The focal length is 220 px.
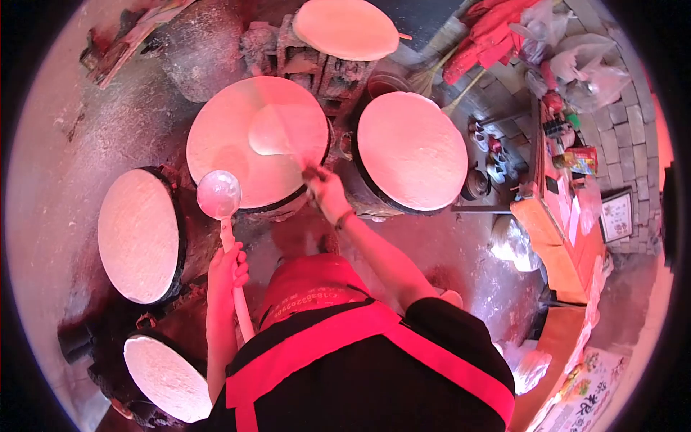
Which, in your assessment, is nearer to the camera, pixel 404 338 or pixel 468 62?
pixel 404 338

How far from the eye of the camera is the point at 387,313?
256mm

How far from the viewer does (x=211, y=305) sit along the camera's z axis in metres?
0.279

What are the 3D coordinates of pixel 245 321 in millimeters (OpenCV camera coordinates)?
(-152, 162, 296)

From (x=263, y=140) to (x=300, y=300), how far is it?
37.2 centimetres

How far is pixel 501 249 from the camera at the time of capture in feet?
5.050

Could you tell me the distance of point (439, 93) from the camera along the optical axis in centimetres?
153.3

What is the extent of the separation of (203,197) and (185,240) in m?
0.178

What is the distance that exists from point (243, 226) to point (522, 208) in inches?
63.22

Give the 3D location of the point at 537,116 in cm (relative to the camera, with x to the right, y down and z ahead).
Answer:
(122.0, -63.7, 85.3)

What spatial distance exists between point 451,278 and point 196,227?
171.6cm

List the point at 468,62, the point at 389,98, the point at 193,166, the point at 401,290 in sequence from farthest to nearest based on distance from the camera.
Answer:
the point at 468,62
the point at 389,98
the point at 193,166
the point at 401,290

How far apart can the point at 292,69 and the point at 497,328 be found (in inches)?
105.67

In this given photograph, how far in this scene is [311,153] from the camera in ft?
1.702

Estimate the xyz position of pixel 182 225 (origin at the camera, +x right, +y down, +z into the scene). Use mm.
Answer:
(-402, 18, 452)

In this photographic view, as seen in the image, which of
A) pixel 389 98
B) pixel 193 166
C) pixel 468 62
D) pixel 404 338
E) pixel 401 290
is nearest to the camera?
pixel 404 338

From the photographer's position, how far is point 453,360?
0.168 m

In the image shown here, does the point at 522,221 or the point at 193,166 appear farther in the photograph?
the point at 522,221

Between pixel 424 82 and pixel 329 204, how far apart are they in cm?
149.9

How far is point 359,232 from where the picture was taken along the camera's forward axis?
431 mm

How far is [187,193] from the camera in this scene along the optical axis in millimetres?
555

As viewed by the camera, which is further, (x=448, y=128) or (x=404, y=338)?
(x=448, y=128)

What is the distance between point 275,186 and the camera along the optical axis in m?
0.496
